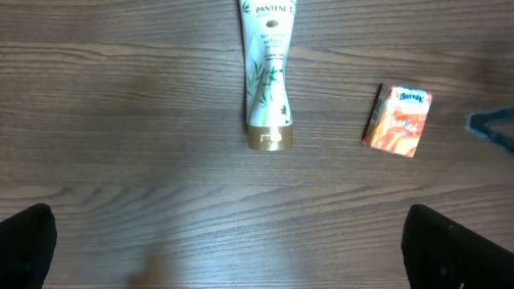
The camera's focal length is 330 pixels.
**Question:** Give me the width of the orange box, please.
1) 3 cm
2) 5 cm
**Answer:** 2) 5 cm

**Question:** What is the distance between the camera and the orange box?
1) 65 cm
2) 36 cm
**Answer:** 2) 36 cm

